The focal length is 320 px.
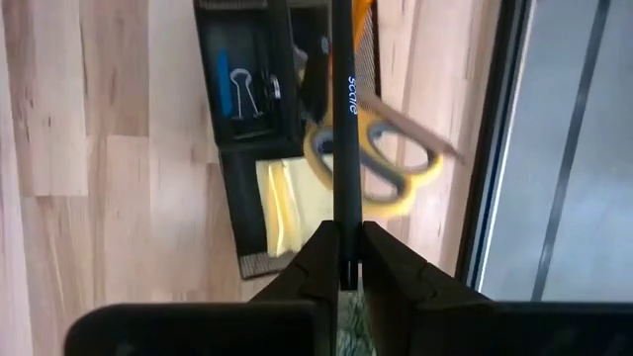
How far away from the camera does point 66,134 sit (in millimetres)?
236

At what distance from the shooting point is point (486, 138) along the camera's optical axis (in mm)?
341

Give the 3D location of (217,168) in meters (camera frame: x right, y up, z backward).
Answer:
(-0.089, 0.009, -0.273)

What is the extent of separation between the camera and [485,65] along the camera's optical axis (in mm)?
327

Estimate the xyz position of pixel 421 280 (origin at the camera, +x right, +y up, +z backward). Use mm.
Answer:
(21, -21, -66)

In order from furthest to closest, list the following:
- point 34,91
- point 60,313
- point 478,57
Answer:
1. point 478,57
2. point 60,313
3. point 34,91

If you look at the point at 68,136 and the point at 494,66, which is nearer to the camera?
the point at 68,136

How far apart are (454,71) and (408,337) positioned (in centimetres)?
31.3

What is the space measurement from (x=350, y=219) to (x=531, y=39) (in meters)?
0.358

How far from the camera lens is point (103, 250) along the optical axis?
0.858ft

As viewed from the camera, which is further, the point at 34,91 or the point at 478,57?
the point at 478,57

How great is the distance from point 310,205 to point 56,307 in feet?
0.738

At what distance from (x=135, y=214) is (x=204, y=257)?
6.8 cm

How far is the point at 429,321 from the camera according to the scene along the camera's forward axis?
0.169ft

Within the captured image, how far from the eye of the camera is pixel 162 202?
267 mm

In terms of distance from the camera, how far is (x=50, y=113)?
0.756ft

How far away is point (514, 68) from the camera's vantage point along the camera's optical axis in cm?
32.5

